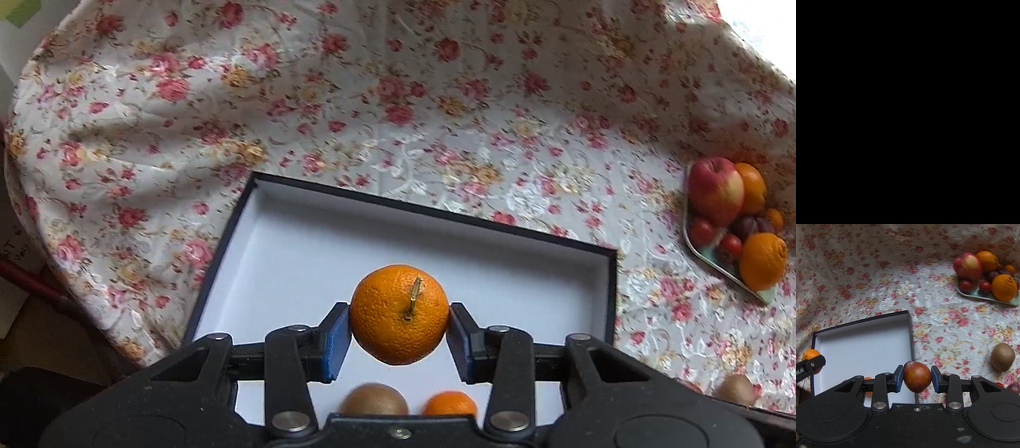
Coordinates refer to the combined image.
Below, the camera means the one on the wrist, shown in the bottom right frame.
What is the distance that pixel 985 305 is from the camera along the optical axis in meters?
0.265

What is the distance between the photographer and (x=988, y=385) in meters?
0.070

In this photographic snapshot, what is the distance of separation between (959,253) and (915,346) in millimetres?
301

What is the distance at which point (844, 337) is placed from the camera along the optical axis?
335 mm

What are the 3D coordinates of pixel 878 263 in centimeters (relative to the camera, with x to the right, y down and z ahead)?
(-9.7, -22.8, 35.2)

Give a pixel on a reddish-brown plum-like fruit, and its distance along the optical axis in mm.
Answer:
[917,377], 114 mm

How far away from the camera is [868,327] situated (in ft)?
1.039

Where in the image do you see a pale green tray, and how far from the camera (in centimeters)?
[975, 293], 27.8 centimeters

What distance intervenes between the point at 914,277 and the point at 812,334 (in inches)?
15.35

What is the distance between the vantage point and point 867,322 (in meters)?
0.297

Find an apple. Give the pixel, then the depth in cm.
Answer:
(968, 266), 23.9 cm

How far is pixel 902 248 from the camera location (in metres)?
0.324

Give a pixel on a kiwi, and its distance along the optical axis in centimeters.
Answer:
(1003, 357), 18.7 centimeters

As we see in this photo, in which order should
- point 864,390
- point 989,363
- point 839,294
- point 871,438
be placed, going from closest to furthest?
point 871,438
point 864,390
point 989,363
point 839,294

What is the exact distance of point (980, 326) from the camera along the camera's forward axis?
0.254 metres

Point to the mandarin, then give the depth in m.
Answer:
[810, 354], 0.159 m

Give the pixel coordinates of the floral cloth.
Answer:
[949, 327]

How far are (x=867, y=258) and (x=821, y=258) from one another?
0.517ft

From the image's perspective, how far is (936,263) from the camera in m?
0.346

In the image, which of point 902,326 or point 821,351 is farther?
point 821,351

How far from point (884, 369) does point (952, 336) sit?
16.6cm

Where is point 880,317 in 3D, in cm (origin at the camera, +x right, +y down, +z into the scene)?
(-6.2, -4.1, 28.1)

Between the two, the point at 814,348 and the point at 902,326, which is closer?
the point at 902,326
